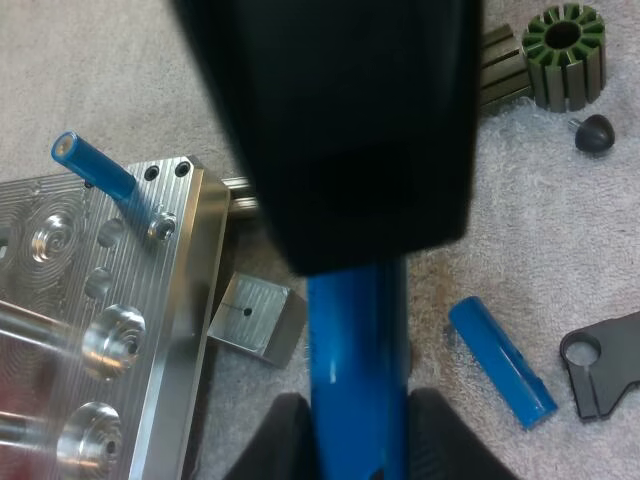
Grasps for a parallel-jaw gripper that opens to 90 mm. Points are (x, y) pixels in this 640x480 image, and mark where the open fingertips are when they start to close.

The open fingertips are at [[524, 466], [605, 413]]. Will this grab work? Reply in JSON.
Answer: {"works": false, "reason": "misses"}

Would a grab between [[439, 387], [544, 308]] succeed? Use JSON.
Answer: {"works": true}

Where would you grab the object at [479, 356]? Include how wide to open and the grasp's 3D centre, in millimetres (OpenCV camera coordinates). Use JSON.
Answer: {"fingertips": [[465, 384], [538, 338]], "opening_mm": 41, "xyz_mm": [81, 53, 294]}

